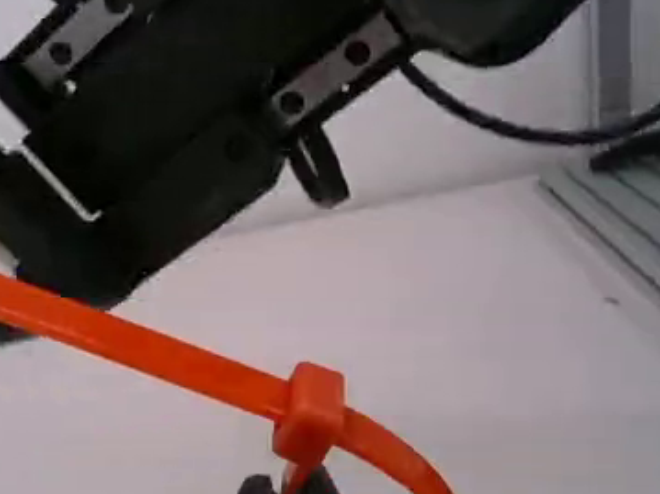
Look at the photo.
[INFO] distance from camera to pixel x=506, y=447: 52.0 cm
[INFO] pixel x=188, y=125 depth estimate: 17.5 cm
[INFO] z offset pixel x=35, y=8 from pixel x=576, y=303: 14.1 cm
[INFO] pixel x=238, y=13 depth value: 16.5 cm
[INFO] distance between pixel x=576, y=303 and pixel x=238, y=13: 57.5 cm
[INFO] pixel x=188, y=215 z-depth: 17.6 cm
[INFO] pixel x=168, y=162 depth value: 17.7 cm
